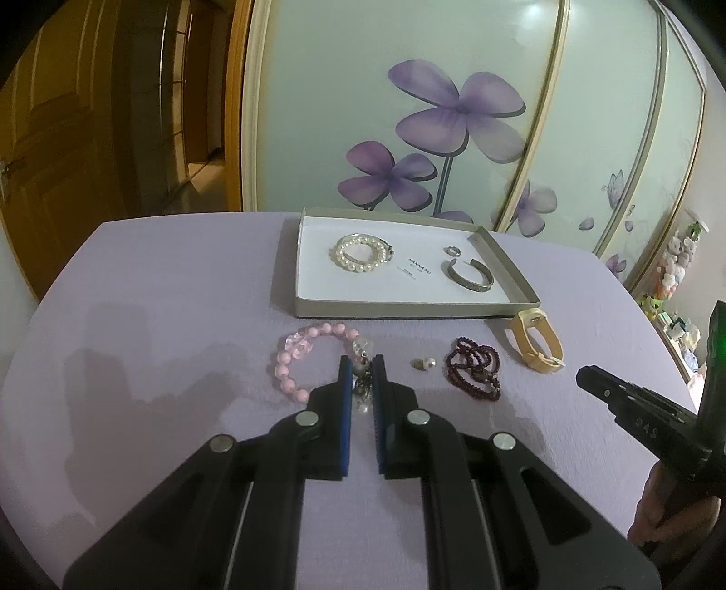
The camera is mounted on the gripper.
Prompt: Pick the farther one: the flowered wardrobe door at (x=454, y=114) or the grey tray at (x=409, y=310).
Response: the flowered wardrobe door

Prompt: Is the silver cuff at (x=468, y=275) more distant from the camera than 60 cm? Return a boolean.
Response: false

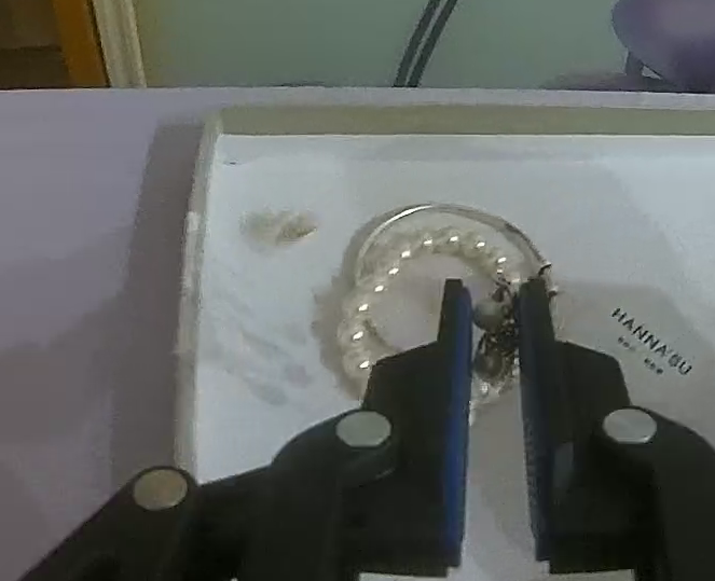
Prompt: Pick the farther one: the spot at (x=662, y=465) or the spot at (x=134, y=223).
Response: the spot at (x=134, y=223)

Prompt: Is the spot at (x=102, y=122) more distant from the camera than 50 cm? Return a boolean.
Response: false

